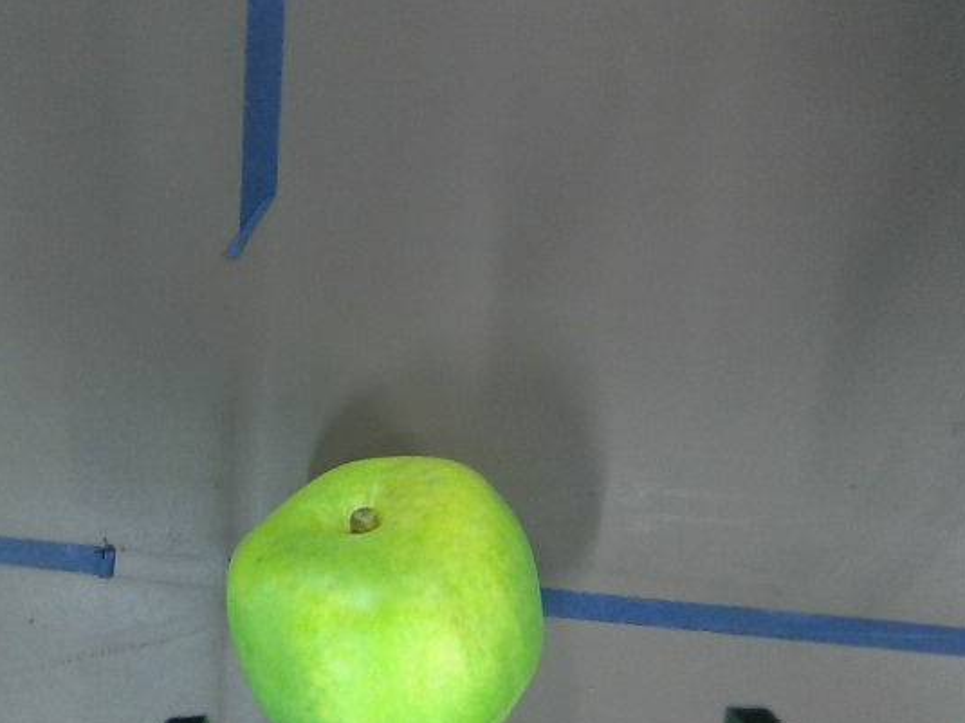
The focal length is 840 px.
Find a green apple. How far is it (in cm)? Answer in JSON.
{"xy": [386, 626], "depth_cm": 20.3}
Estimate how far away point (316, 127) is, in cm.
22.7
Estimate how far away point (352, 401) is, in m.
0.248
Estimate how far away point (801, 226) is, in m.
0.228
